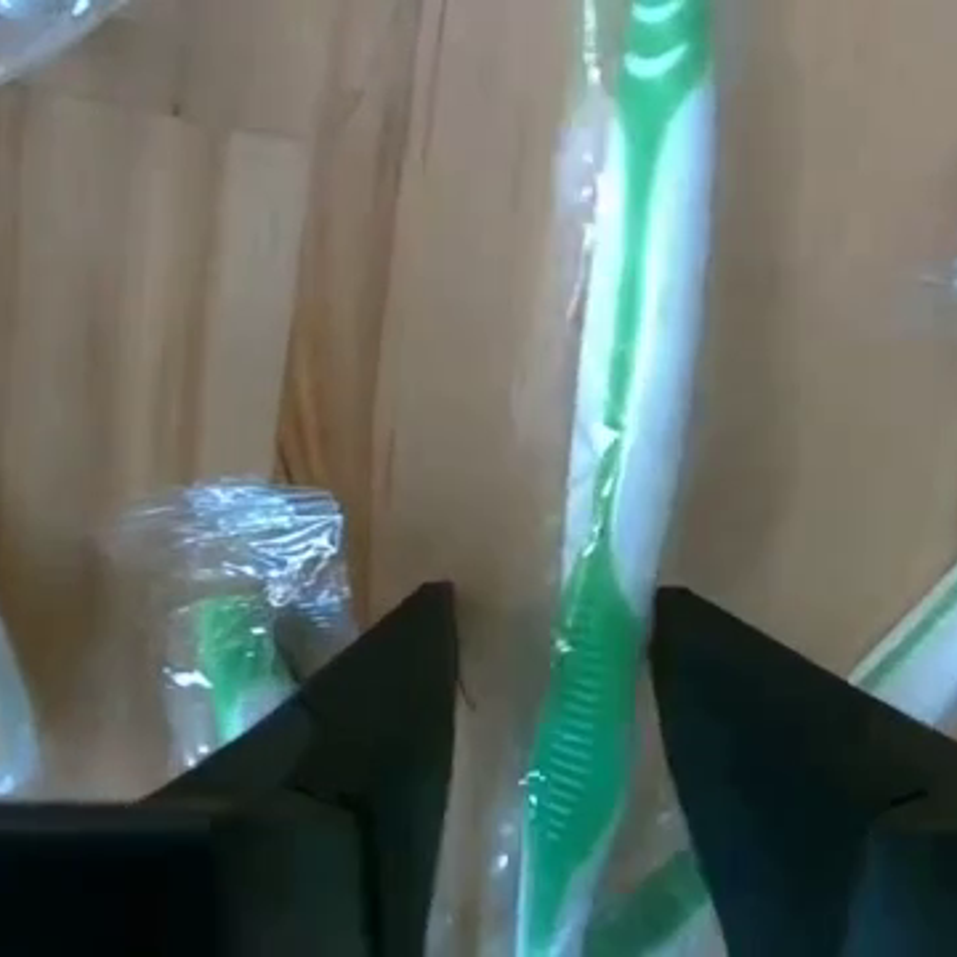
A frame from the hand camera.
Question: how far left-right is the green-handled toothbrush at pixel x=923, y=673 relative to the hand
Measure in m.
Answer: Right 0.045 metres

